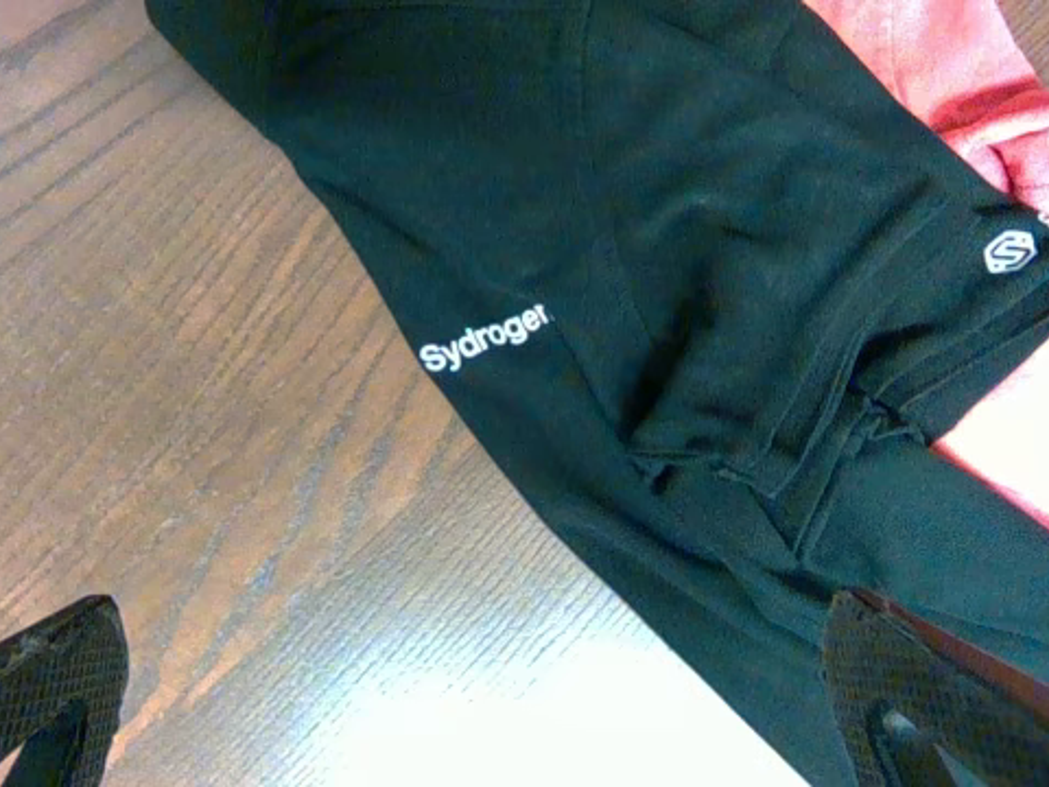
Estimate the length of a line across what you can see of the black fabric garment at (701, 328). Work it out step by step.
Physical span ≈ 22.2 cm
Opposite edges: (531, 502), (910, 117)
Apparent span = √((910 − 531)² + (502 − 117)²) = 540 px
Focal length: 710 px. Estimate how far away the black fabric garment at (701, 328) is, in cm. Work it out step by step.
Distance = focal length × physical span / apparent span = 710 × 22.2 / 540 = 29.2 cm
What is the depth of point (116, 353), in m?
0.308
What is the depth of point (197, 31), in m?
0.301
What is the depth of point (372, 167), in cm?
29.8
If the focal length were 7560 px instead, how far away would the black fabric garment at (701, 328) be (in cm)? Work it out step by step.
Distance = focal length × physical span / apparent span = 7560 × 22.2 / 540 = 310.8 cm
